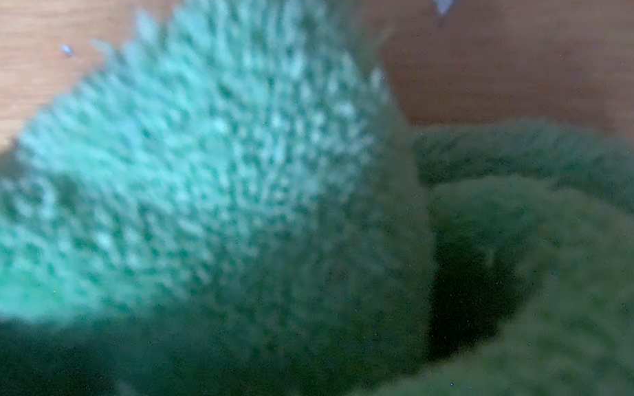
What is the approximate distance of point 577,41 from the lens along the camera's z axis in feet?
0.272

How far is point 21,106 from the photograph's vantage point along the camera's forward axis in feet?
0.355

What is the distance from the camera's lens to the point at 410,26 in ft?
0.289

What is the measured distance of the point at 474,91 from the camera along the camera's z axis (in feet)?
0.285

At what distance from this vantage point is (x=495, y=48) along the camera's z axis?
3.37 inches

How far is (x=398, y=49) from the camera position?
0.089 meters

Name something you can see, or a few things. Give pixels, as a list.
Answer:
- rag [221,196]

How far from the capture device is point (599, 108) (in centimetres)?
8.3

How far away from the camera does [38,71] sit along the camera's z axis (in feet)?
0.348
